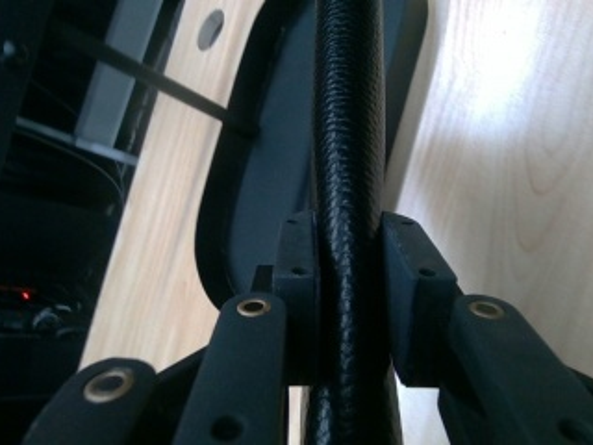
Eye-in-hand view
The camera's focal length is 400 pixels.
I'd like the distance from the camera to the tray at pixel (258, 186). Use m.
around 0.348 m
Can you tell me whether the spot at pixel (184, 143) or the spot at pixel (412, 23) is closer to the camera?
the spot at pixel (412, 23)
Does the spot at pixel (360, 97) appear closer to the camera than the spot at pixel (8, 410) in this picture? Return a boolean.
true
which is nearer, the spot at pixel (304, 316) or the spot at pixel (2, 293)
the spot at pixel (304, 316)
